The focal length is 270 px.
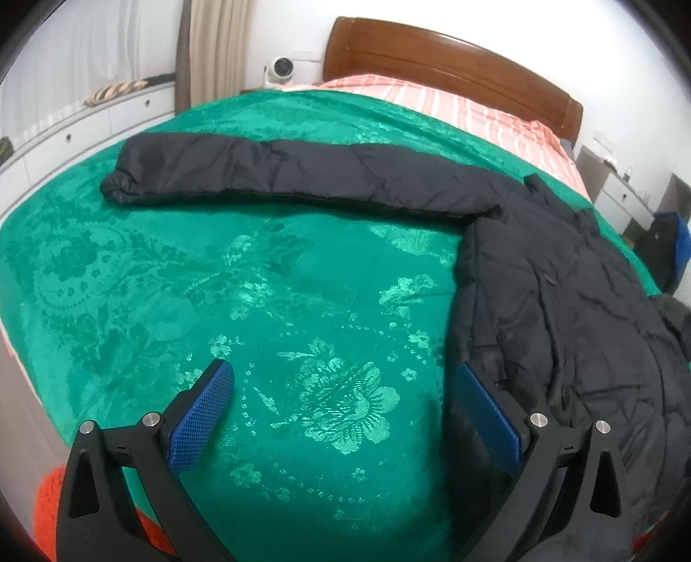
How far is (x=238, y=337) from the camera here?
0.133 meters

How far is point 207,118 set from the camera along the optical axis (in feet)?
1.455

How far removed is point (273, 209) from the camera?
0.710 ft

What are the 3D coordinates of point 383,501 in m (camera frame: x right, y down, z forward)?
(0.017, 0.092, 0.088)

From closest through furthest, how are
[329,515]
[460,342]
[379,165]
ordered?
[329,515] < [460,342] < [379,165]

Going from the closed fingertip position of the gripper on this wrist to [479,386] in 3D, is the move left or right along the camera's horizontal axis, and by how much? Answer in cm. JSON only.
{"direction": "right", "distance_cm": 4.9}

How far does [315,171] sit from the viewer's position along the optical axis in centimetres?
22.7

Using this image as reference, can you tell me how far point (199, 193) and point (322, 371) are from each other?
18.3 centimetres

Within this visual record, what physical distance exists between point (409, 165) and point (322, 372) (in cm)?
23.9

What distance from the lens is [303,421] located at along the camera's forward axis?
0.111 meters

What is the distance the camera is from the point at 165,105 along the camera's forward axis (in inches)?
43.84

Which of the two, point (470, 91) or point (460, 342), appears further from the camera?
point (470, 91)

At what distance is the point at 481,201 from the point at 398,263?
13.8cm

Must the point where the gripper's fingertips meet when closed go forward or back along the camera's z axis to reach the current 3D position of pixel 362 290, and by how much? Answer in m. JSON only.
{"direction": "forward", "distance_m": 0.040}

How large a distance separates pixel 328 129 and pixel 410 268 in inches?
14.13

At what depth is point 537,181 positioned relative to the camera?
38.4cm

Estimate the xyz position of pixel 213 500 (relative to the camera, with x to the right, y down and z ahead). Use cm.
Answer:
(-5.5, 8.9, 7.6)

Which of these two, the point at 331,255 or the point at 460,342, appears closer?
the point at 460,342

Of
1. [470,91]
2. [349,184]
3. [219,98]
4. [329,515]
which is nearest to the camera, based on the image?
[329,515]

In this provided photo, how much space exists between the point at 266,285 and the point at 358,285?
0.190 ft

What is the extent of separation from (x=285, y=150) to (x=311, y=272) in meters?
0.163

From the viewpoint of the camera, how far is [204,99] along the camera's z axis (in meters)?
1.266

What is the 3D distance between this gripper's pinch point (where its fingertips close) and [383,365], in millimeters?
23

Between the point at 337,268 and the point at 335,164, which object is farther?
the point at 335,164

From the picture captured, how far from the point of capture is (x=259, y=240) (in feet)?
0.617

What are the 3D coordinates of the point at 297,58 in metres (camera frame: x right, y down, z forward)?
(-0.326, -1.629, 1.368)

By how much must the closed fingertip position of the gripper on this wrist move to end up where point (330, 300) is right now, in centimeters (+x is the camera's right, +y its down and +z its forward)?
(-0.7, -2.7, 3.0)
